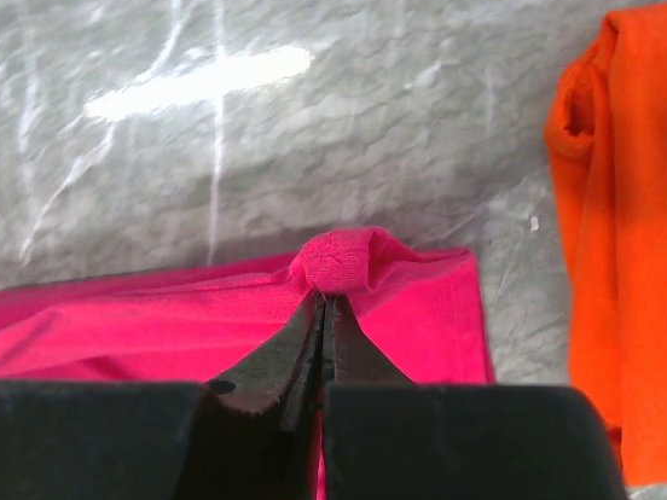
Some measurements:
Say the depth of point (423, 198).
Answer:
Estimated at 22.3cm.
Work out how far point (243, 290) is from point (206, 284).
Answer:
Roughly 2.3cm in a straight line.
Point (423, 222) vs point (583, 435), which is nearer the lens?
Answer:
Point (583, 435), I think.
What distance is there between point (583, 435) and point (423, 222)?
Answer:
Somewhere around 19.9cm.
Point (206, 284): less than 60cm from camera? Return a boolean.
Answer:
true
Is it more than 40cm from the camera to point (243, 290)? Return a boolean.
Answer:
false
